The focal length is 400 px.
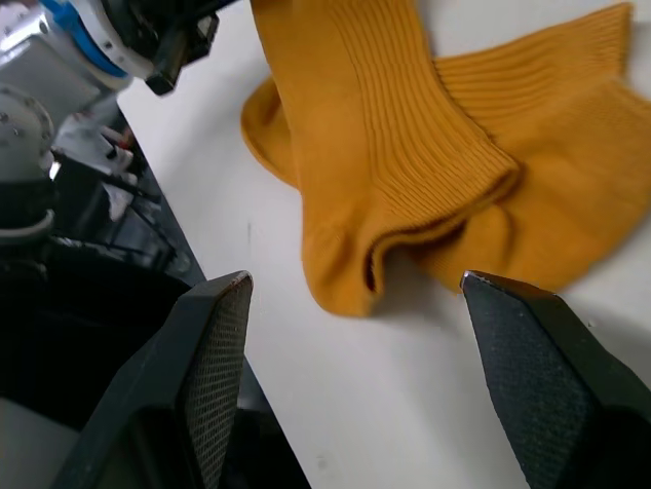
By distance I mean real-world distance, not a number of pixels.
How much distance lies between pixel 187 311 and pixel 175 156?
1.007ft

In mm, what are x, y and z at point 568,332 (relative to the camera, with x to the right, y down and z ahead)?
(41, 15, 67)

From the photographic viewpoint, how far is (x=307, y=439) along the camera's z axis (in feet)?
0.530

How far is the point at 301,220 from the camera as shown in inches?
8.10

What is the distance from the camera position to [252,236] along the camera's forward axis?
233mm

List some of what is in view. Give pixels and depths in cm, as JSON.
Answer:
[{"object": "orange socks", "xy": [408, 152], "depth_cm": 16.0}]

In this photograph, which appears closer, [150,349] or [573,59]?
[150,349]

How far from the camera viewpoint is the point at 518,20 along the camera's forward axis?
155 millimetres

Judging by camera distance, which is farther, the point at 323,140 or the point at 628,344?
the point at 323,140

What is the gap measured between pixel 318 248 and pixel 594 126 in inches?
4.17

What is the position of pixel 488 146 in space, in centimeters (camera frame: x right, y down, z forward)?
(5.6, -3.4, 13.7)

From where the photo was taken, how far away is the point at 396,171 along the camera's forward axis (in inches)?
6.34

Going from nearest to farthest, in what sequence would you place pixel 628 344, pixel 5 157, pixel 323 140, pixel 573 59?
pixel 628 344
pixel 573 59
pixel 323 140
pixel 5 157

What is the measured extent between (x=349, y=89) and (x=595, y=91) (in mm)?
107

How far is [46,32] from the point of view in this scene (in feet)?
0.750

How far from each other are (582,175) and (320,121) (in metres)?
0.123

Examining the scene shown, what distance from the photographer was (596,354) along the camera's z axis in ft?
0.208

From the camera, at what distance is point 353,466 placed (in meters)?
0.144
